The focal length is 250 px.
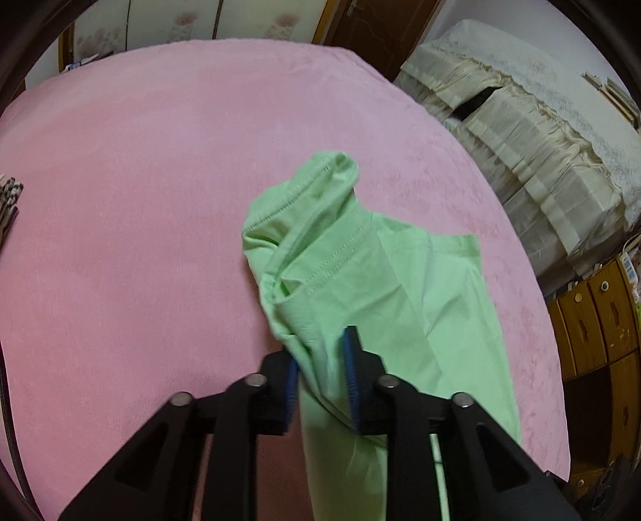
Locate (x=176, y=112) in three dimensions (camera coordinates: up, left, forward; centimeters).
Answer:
(24.5, 22.0, 27.2)

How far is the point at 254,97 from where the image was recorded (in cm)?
33.6

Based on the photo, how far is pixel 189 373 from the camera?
0.14 metres

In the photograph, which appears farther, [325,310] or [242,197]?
[242,197]

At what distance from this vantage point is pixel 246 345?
0.518 ft

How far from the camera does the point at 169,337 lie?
0.14 m

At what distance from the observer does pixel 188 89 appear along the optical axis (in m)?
0.32

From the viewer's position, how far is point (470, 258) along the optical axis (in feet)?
0.81

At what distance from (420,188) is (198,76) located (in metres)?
0.51

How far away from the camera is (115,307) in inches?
5.45

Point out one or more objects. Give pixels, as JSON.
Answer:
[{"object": "drawers", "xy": [593, 322]}]

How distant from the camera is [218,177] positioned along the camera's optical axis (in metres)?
0.22

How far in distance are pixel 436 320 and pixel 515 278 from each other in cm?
21.0

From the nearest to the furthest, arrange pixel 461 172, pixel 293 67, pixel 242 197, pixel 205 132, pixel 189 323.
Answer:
pixel 189 323 < pixel 242 197 < pixel 205 132 < pixel 461 172 < pixel 293 67

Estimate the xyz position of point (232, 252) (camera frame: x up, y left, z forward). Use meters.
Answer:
(0.016, 0.069, 0.188)

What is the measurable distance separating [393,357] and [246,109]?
380 mm

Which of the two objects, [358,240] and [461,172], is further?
[461,172]
